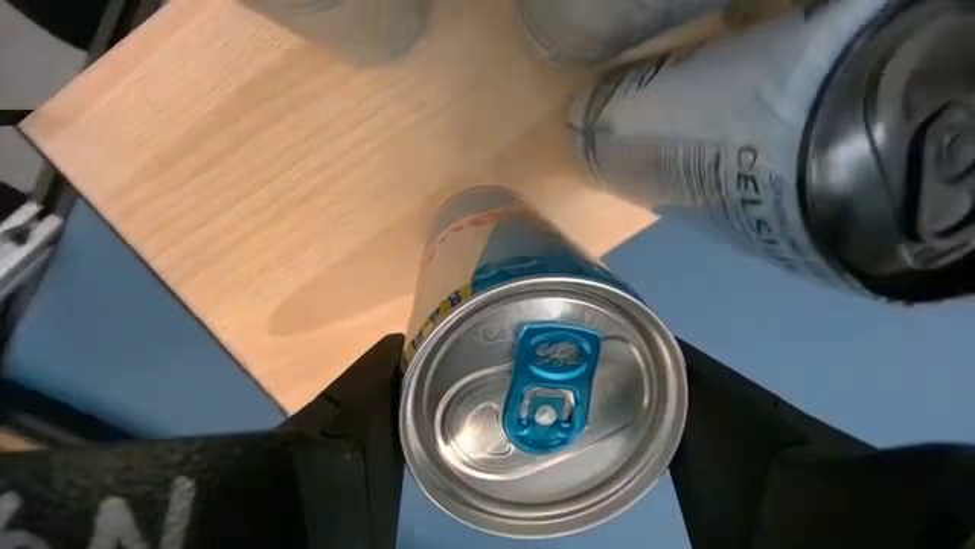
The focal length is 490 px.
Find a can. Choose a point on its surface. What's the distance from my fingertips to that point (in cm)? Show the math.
Where the fingertips would meet: pixel (544, 358), depth ≈ 10.9 cm
Can: pixel (543, 403), depth ≈ 8.4 cm
Ahead = object depth - fingertip depth = 8.4 - 10.9 = -2.5 cm
Right of the fingertips ≈ -0.3 cm
Down from the fingertips ≈ 0.3 cm
Distance = sqrt(ahead^2 + right^2 + down^2) = sqrt((-2.5)^2 + (-0.3)^2 + 0.3^2) = 2.5 cm
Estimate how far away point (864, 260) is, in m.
0.08
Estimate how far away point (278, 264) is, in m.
0.24
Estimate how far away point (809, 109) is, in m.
0.08
